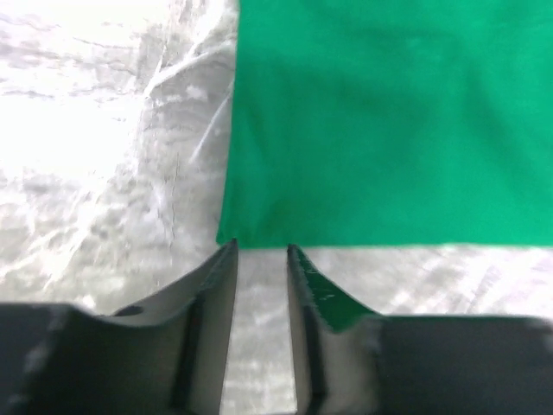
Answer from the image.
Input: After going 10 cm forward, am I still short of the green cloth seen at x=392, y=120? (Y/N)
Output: N
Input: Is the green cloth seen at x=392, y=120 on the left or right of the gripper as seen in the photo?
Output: Right
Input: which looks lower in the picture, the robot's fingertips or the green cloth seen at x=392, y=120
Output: The robot's fingertips
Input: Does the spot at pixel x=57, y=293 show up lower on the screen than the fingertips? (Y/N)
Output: Y
